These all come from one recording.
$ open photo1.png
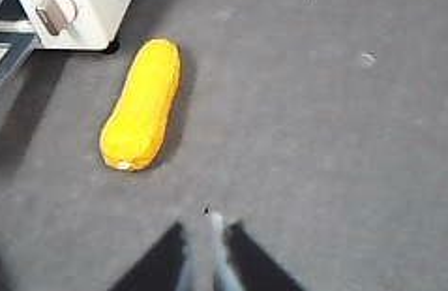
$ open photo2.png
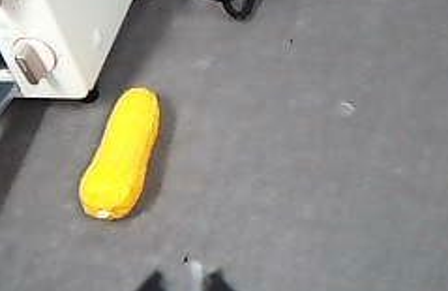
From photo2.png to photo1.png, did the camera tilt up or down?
down
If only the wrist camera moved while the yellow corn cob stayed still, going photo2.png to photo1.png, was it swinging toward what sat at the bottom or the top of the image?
the bottom
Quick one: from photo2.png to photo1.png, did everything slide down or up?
up
